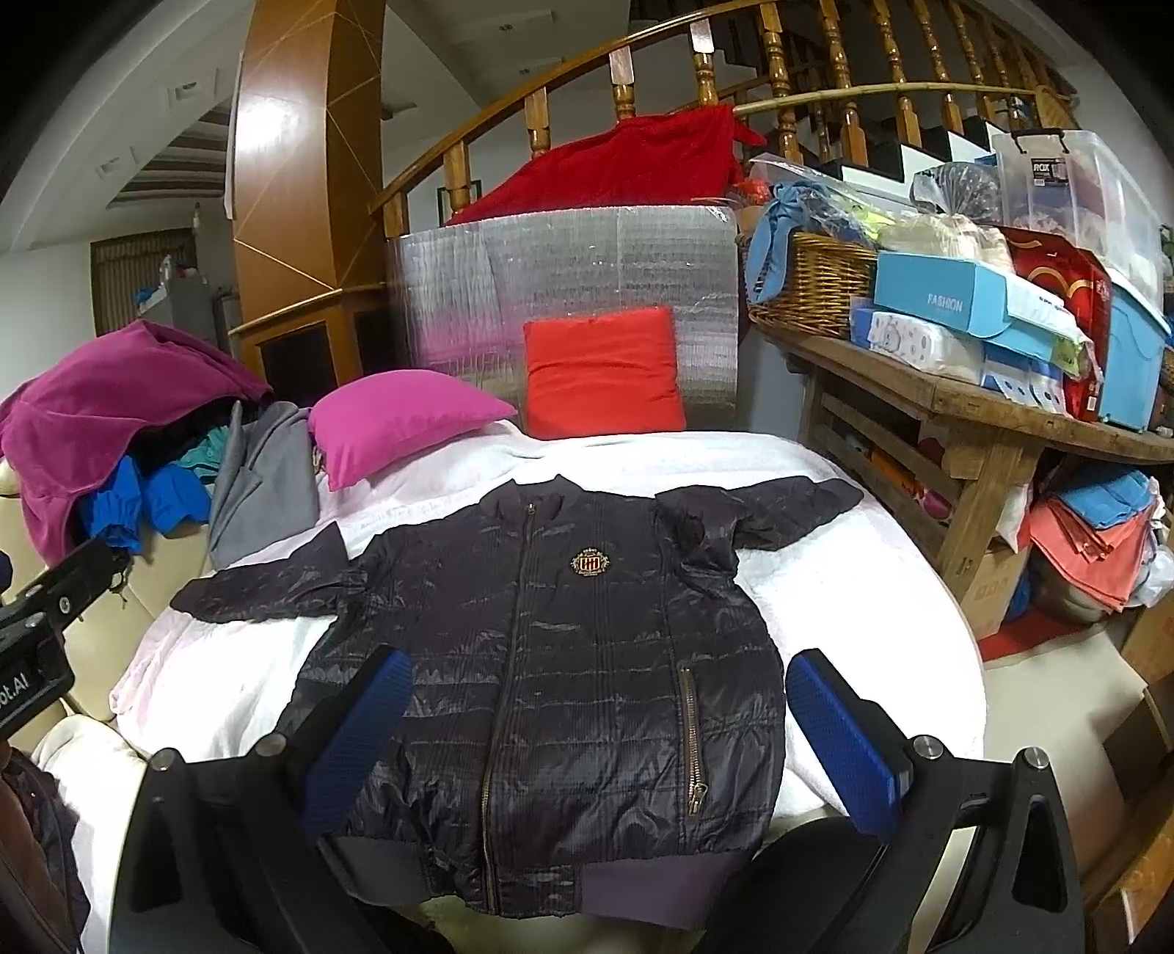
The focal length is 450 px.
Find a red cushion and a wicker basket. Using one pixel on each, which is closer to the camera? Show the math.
Red cushion: pixel (601, 376), depth ≈ 108.5 cm
Wicker basket: pixel (829, 273), depth ≈ 69.7 cm
Comparison: 69.7 < 108.5
Answer: wicker basket
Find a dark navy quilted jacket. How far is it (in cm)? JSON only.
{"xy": [585, 750], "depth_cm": 33.2}
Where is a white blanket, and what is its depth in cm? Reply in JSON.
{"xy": [853, 591], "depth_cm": 49.7}
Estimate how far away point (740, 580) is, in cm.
54.8
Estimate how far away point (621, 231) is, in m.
1.022
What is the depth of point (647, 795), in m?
0.303
